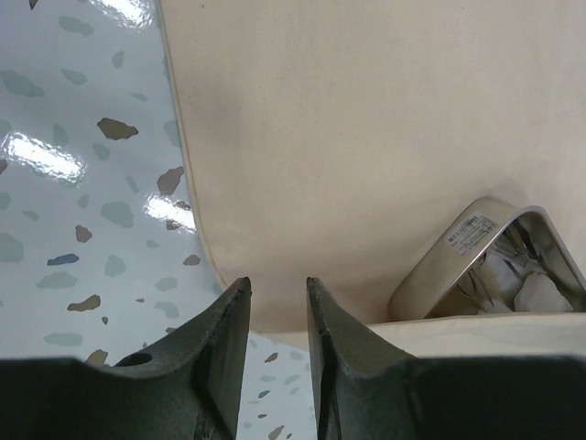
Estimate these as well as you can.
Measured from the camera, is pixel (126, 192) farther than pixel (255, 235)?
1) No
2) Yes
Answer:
1
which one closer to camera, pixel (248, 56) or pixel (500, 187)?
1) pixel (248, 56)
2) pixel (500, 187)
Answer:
1
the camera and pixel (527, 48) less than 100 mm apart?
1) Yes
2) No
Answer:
2
